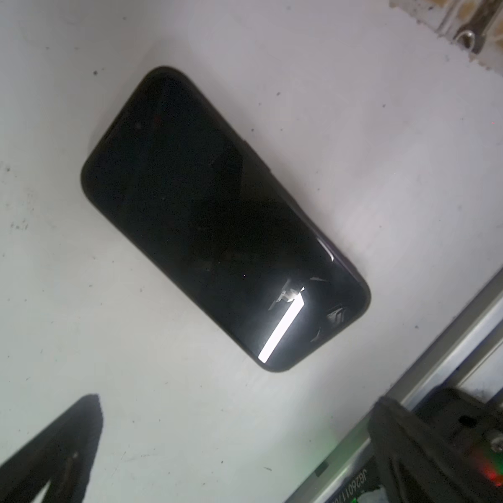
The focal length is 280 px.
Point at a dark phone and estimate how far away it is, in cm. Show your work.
Location: (176, 180)
Edge pixels: (118, 116), (322, 343)
Span in pixels = √((322 − 118)² + (343 − 116)²) = 305 px
Real span ≈ 15.2 cm
Distance from the camera = focal length × real span ÷ span in pixels = 280 × 15.2 ÷ 305 = 14.0 cm
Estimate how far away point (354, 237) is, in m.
0.149
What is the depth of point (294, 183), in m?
0.143
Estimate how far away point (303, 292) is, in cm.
15.1
